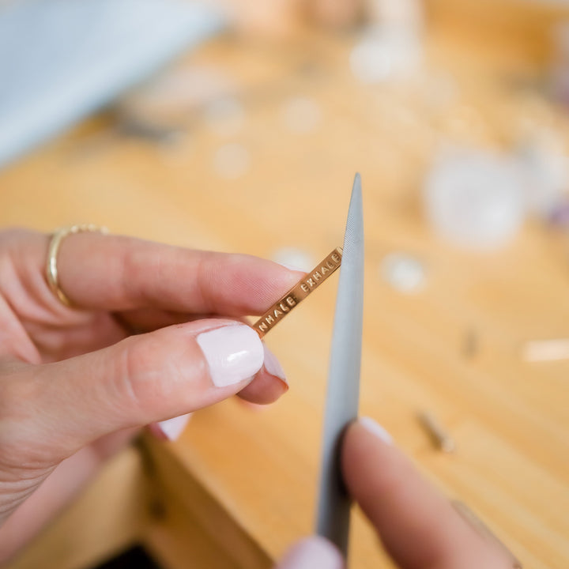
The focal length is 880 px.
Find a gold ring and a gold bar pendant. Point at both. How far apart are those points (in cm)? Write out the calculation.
Gold ring: pixel (54, 253), depth ≈ 21.8 cm
Gold bar pendant: pixel (299, 292), depth ≈ 18.6 cm
Gap across the image ≈ 6.1 cm
Depth gap = 21.8 - 18.6 = 3.2 cm
Total distance = √(gap across the image² + depth gap²) = √(6.1² + 3.2²) = 6.9 cm
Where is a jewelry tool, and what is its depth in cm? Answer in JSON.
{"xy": [341, 379], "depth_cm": 17.8}
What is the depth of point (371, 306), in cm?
25.6
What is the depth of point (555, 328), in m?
0.245
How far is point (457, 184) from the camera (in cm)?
29.2
